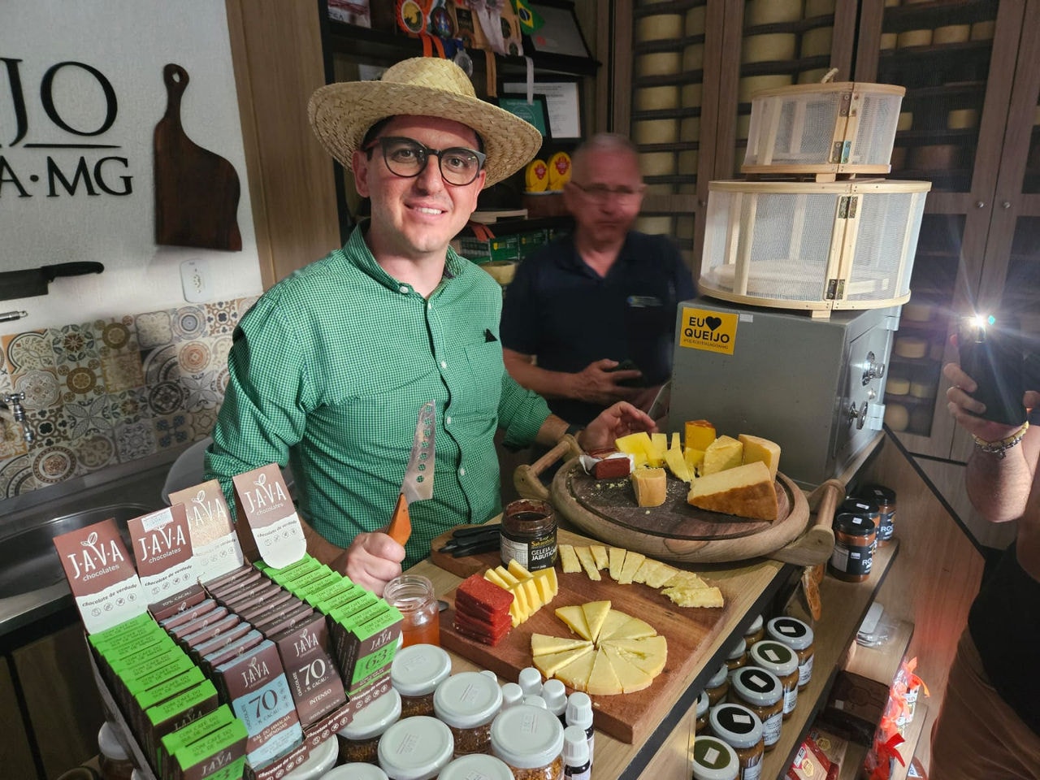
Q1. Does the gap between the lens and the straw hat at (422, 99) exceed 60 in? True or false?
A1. False.

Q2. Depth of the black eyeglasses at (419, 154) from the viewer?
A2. About 124.2 cm.

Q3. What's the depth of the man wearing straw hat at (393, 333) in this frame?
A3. About 129.7 cm.

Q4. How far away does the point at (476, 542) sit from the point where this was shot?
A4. About 120.6 cm.

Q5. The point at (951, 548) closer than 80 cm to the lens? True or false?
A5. False.

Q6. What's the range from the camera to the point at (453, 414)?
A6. About 137.5 cm.

